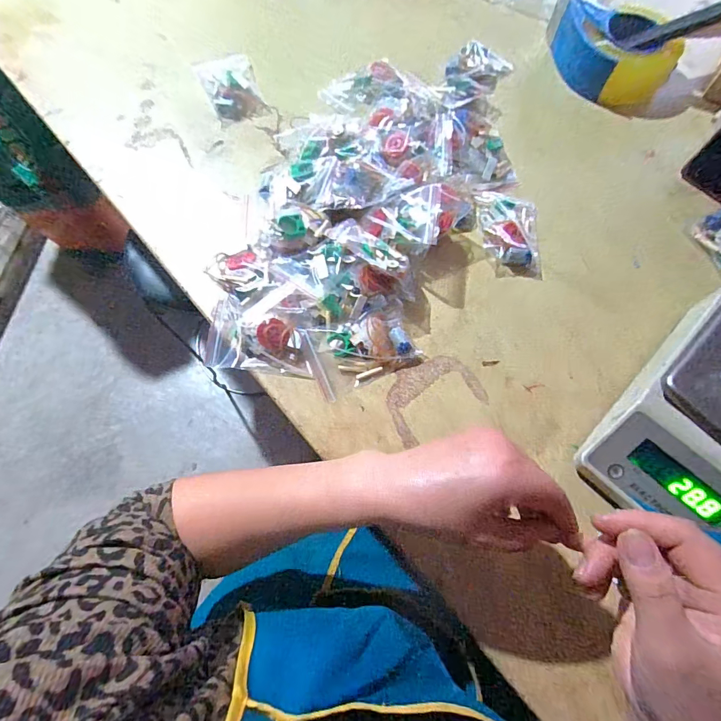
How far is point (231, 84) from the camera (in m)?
0.57
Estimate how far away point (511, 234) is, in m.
0.47
